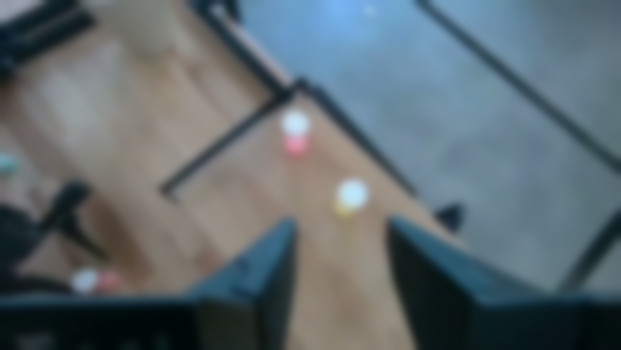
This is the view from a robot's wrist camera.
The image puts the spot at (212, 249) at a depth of 48cm.
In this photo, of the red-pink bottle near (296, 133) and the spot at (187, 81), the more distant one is the spot at (187, 81).
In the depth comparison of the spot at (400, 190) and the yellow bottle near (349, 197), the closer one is the yellow bottle near (349, 197).
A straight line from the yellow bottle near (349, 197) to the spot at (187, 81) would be 42cm long.
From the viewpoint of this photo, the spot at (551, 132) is 156cm away.
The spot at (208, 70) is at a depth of 57cm.
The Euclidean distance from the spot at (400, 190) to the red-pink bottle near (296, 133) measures 15cm.
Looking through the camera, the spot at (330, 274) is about 34cm away.
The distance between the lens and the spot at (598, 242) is 139cm.
